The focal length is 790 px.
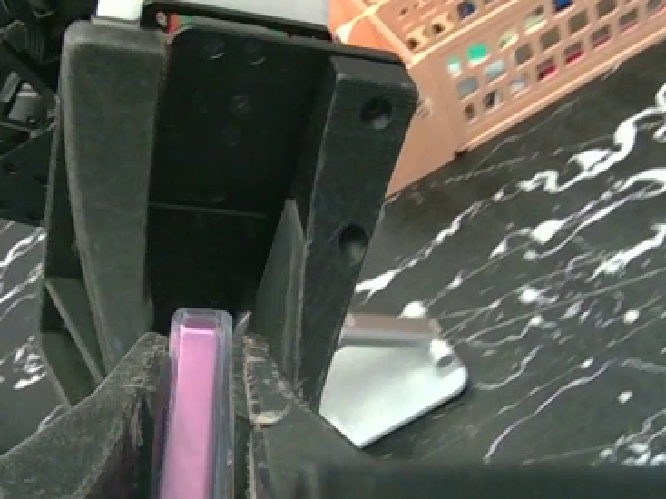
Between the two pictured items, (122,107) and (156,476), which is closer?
(156,476)

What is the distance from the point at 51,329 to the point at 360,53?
11.5cm

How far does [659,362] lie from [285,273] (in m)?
0.286

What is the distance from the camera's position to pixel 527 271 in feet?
1.588

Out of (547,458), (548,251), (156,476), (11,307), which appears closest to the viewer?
(156,476)

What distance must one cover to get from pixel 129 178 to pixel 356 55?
0.064m

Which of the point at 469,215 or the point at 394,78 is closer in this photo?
the point at 394,78

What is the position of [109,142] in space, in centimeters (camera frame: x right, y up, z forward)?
(-5.1, 2.5, 17.6)

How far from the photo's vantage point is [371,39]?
0.560 meters

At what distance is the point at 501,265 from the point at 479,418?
10.4cm

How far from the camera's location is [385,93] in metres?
0.192

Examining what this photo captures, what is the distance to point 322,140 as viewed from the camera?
0.192 meters

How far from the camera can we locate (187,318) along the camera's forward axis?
0.441 feet

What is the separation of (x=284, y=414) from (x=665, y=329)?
0.375 meters

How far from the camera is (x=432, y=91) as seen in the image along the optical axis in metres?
0.525

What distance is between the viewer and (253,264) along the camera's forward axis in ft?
0.738

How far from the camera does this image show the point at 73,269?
0.679ft

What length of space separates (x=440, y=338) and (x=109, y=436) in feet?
1.221

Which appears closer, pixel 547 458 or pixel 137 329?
pixel 137 329

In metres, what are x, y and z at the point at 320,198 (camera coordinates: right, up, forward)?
(-0.004, 0.013, 0.196)

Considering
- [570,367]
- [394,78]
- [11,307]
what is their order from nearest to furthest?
[394,78] → [570,367] → [11,307]

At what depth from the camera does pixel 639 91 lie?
21.40 inches

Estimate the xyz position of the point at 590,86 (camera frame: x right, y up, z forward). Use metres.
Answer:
(0.174, 0.112, 0.564)
